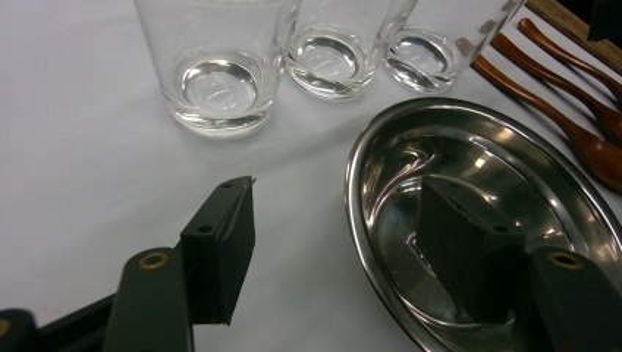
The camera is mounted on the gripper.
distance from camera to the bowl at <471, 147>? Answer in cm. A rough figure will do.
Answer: 18 centimetres
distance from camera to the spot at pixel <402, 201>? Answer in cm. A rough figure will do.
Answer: 18 centimetres
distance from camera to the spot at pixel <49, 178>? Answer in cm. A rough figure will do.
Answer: 15 centimetres
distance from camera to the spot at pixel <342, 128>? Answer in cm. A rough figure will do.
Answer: 20 centimetres
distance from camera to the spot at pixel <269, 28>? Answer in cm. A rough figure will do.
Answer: 13 centimetres
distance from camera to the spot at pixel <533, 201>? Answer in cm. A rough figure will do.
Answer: 17 centimetres
